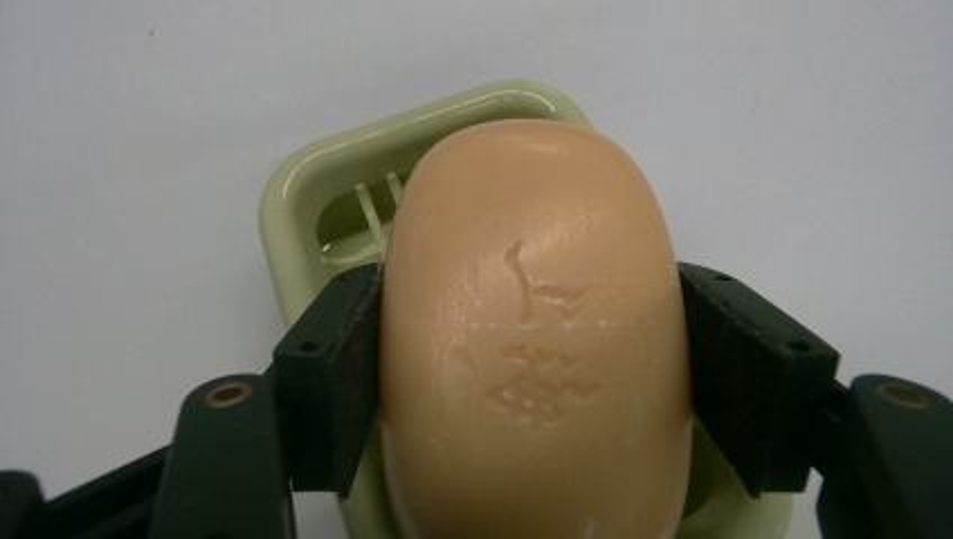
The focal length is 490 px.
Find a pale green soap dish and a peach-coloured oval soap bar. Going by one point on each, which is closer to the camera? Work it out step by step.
Pale green soap dish: at (331, 192), depth: about 12.4 cm
Peach-coloured oval soap bar: at (538, 407), depth: about 7.2 cm
Depths: 7.2 < 12.4
Answer: peach-coloured oval soap bar
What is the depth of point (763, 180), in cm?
15.3
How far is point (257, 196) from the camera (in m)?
0.15
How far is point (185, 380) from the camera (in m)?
0.13
